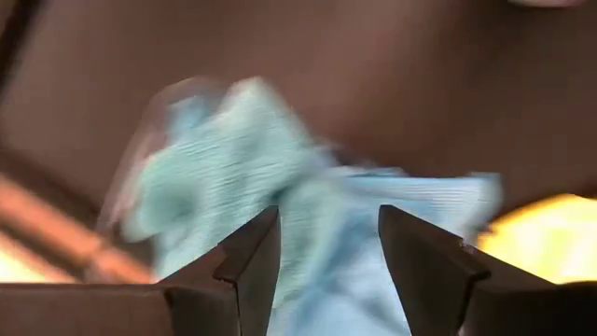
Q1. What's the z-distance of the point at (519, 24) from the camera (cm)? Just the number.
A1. 27.4

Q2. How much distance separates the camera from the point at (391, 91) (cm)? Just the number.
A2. 28.8

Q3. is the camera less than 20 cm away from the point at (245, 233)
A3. yes

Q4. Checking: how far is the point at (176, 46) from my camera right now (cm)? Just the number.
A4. 30.1

